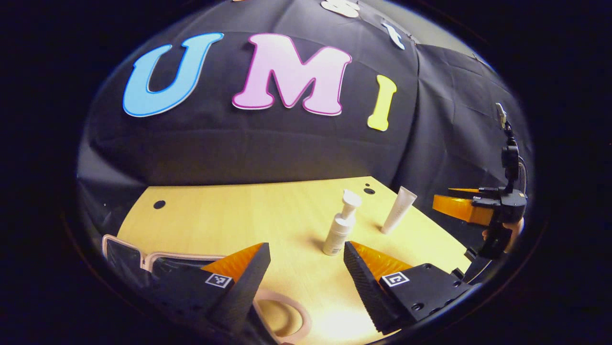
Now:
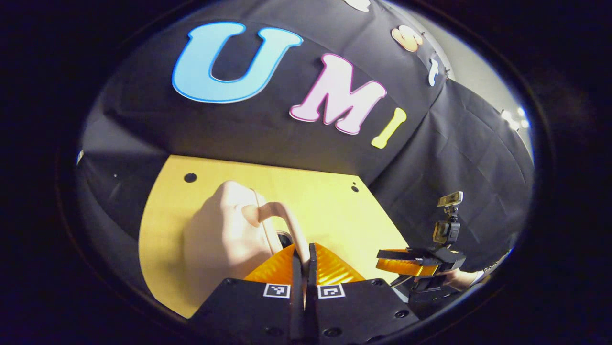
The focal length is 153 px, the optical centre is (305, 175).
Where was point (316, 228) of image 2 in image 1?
[312, 255]
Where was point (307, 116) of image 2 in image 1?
[257, 102]
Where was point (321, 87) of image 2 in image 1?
[260, 66]
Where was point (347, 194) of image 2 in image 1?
[360, 199]
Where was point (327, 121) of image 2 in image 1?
[288, 104]
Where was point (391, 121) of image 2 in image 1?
[379, 94]
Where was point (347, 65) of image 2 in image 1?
[282, 38]
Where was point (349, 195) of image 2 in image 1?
[363, 199]
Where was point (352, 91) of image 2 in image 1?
[304, 61]
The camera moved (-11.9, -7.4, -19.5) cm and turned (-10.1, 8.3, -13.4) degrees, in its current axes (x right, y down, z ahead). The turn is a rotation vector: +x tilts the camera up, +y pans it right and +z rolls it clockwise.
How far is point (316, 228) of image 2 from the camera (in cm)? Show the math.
Same point in image 1: (312, 255)
Lens distortion: too large to triangulate
Depth by eye ≈ 54.2 cm
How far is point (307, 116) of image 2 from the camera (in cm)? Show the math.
Same point in image 1: (257, 102)
Lens distortion: too large to triangulate
Depth by eye ≈ 49.4 cm
